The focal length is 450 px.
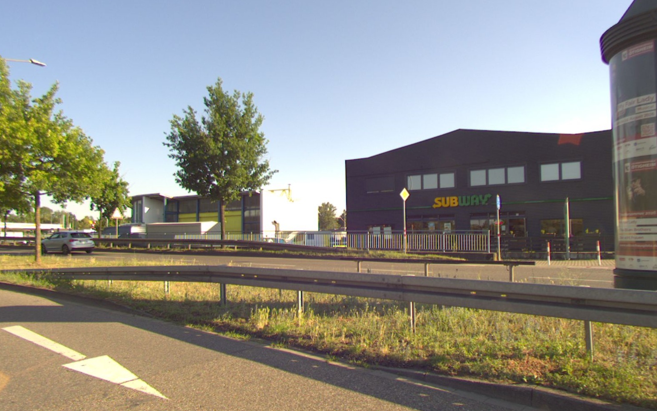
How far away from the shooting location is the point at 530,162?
92.6 feet

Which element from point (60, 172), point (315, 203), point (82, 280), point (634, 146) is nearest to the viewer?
point (634, 146)

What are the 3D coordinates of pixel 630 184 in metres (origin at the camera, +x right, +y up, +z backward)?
(4.70, 0.32, -6.88)

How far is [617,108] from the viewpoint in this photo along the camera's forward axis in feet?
23.7

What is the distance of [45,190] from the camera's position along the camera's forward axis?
16.9 meters

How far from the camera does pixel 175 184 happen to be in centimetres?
2748

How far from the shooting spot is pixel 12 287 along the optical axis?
11794 mm

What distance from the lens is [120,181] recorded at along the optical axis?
33.8m

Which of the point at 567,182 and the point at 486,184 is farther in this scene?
the point at 486,184

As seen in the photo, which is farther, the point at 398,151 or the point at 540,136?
the point at 398,151

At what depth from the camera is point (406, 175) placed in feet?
106

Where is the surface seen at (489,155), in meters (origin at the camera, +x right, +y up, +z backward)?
(10.68, 3.18, -29.55)

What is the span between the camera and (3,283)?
12644 millimetres

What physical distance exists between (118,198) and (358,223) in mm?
17755

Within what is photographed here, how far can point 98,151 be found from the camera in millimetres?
19919

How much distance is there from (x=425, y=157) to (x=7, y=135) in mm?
24102

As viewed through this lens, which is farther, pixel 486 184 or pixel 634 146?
pixel 486 184

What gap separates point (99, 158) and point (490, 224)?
28.4 meters

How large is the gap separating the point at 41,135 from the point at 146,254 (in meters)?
13.0

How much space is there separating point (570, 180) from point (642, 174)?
22760 mm

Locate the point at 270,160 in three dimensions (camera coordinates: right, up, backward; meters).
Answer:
(-3.51, 2.66, -27.33)

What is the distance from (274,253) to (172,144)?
909 centimetres

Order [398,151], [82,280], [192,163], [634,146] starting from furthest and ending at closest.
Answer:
[398,151], [192,163], [82,280], [634,146]
